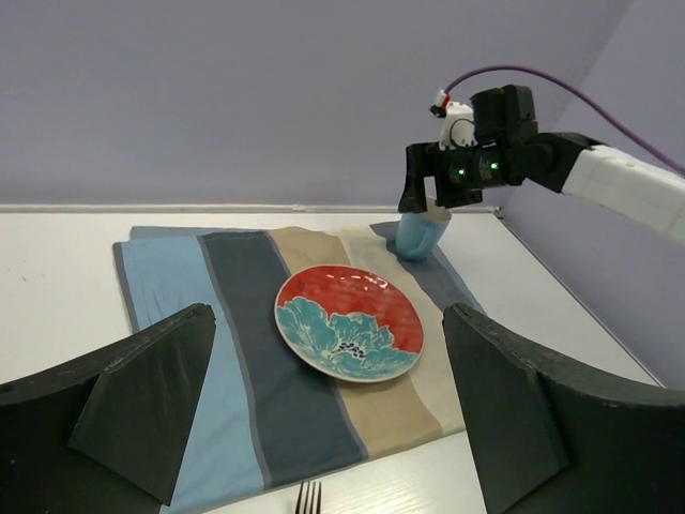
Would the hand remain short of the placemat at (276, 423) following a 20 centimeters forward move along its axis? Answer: No
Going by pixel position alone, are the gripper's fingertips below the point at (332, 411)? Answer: No
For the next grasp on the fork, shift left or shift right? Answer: Left
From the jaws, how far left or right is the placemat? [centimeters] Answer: 7.0 centimeters left
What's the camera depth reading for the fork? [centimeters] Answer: 41.7 centimeters
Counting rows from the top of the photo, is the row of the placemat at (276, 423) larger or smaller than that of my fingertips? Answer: Larger
